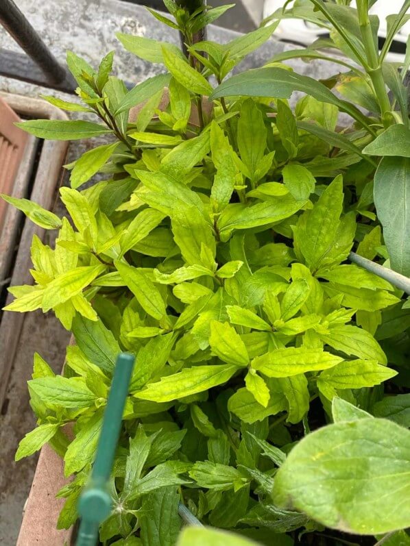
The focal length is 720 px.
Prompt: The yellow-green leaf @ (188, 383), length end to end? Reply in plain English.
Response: The length of the yellow-green leaf @ (188, 383) is about 85 millimetres.

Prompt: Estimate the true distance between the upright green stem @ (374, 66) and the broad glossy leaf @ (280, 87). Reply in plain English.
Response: The straight-line distance between the upright green stem @ (374, 66) and the broad glossy leaf @ (280, 87) is 109 millimetres.

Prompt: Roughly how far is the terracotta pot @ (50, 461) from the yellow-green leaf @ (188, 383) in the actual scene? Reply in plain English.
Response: The direct distance between the terracotta pot @ (50, 461) and the yellow-green leaf @ (188, 383) works out to 202 millimetres.

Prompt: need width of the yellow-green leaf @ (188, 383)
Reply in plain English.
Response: The yellow-green leaf @ (188, 383) has a width of 21 millimetres.

